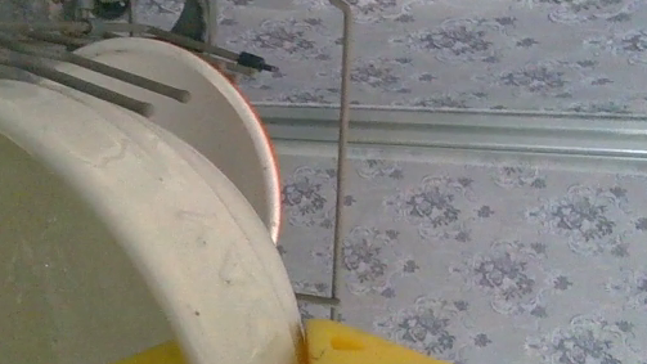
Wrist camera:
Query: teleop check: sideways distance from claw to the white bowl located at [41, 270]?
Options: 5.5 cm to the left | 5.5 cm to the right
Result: 5.5 cm to the left
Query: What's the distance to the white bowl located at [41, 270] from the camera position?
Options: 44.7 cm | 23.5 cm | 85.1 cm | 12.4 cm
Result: 12.4 cm
